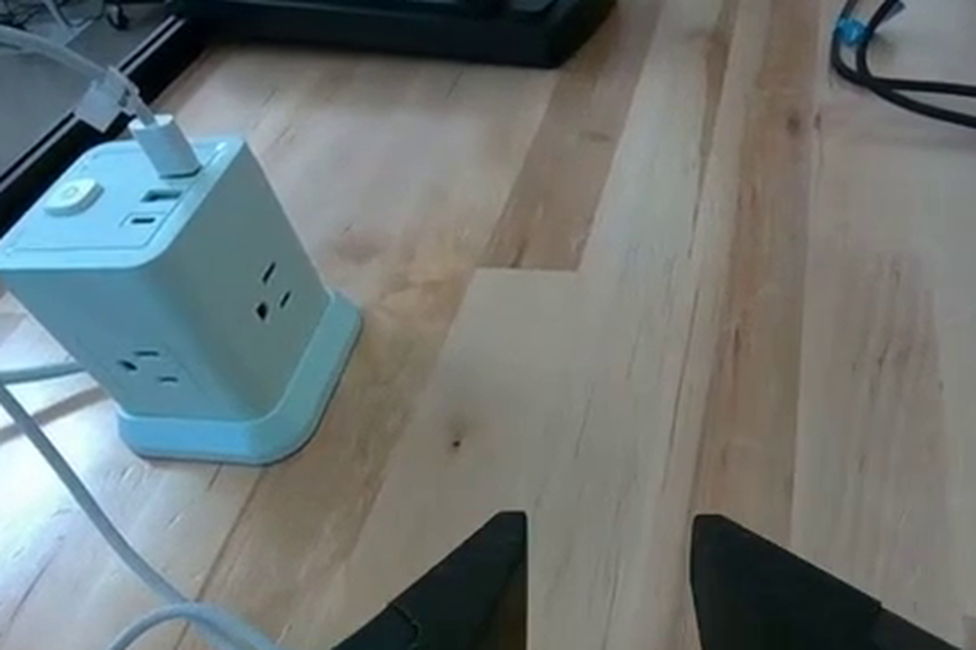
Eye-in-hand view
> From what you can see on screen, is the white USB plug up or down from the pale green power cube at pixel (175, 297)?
up
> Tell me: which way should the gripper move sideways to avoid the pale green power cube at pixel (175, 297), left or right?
right
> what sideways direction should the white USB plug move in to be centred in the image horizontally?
right
